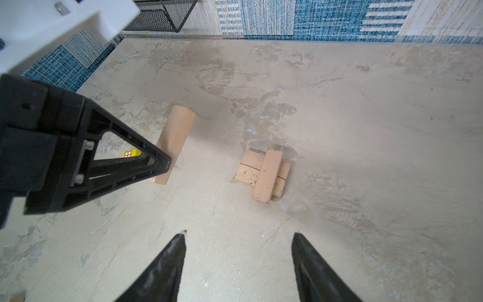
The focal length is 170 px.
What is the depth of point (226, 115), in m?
0.345
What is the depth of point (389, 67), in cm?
31.1
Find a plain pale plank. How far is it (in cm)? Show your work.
Location: (272, 160)
Opposite edges: (259, 201), (275, 150)
Size in pixels = sqrt((275 - 259)^2 + (201 - 150)^2) = 53 px
True size ≈ 7.4 cm
Distance from the camera = focal length * true size / size in pixels = 170 * 7.4 / 53 = 23.7 cm
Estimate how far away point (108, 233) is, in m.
0.288
